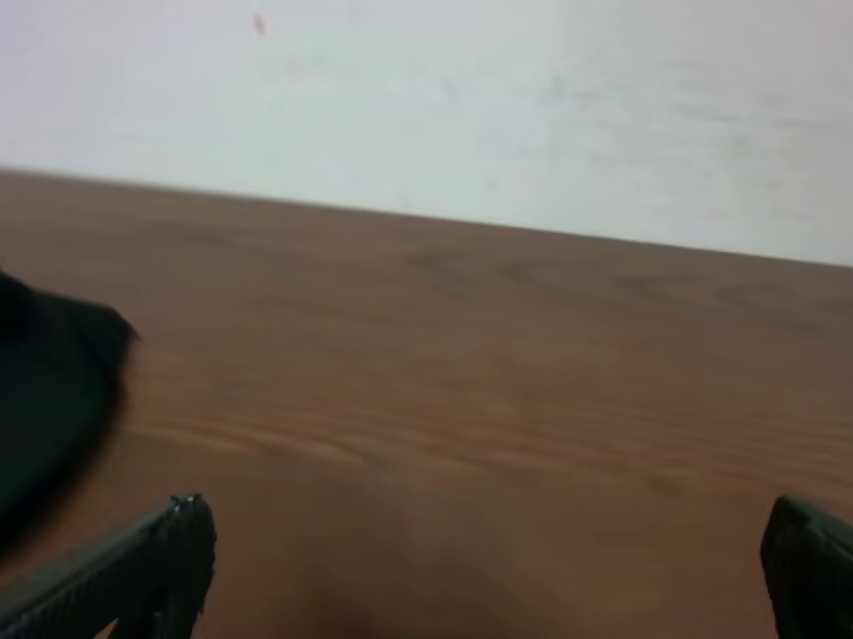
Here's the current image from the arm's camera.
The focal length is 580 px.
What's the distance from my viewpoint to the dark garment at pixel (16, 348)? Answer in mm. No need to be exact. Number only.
301
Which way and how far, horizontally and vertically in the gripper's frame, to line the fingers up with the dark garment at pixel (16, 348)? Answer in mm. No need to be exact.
left by 245 / down by 73
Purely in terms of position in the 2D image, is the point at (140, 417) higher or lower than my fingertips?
higher
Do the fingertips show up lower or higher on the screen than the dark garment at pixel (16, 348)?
lower
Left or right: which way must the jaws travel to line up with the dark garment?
left
